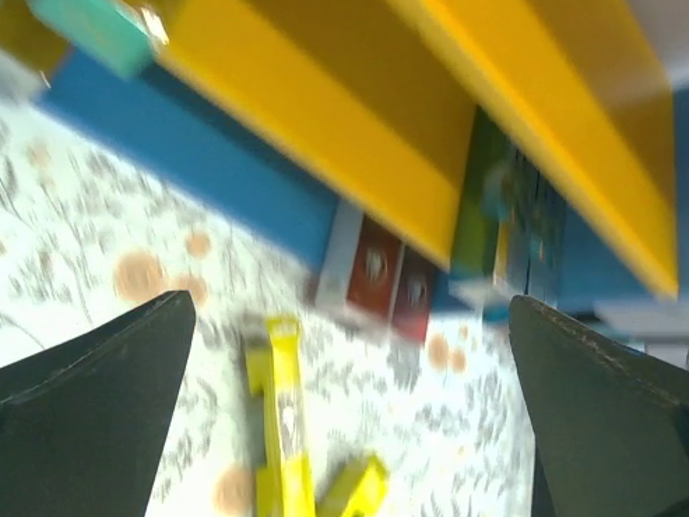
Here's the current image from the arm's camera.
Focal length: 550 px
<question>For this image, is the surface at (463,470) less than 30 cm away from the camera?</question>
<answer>No.</answer>
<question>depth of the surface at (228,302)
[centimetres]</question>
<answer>45.2 cm.</answer>
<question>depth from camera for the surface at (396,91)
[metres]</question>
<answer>0.408 m.</answer>
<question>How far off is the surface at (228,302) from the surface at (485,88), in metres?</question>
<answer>0.283 m.</answer>
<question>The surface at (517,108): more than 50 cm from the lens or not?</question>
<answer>No.</answer>
